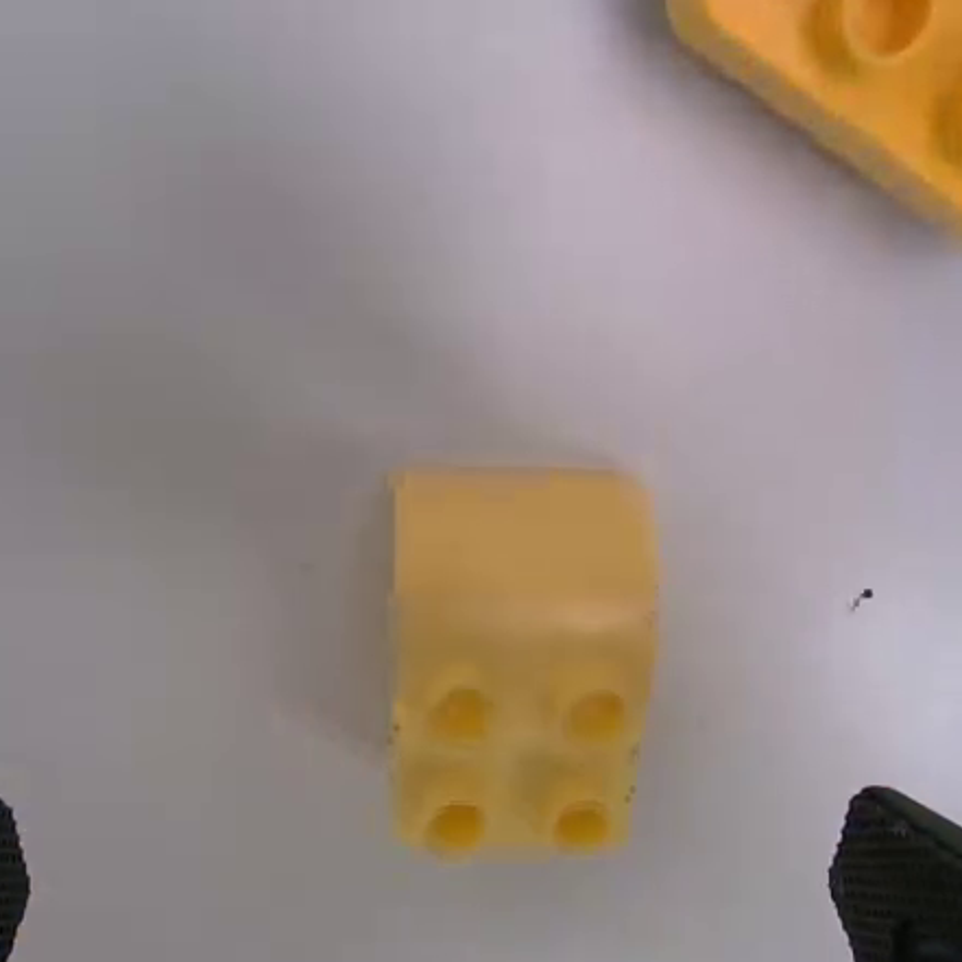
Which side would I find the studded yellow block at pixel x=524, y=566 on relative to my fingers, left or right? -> right
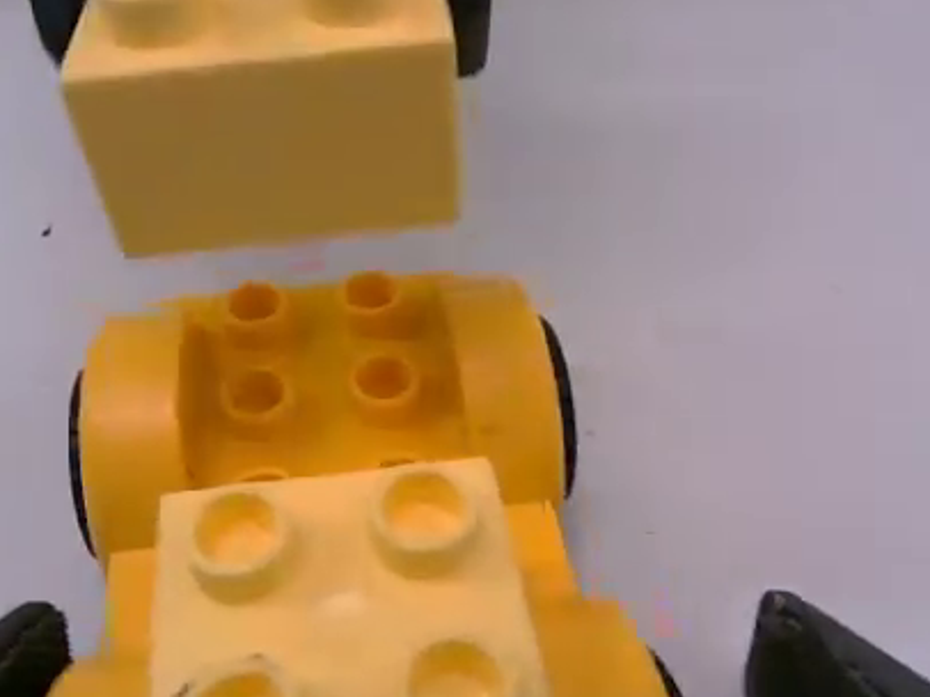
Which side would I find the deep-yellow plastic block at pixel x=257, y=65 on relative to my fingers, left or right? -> left
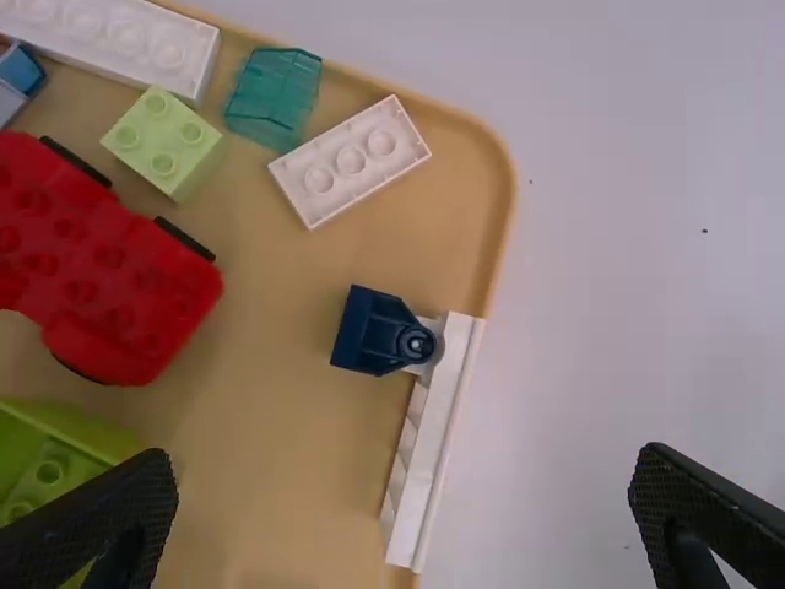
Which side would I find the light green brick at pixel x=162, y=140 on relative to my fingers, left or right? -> left
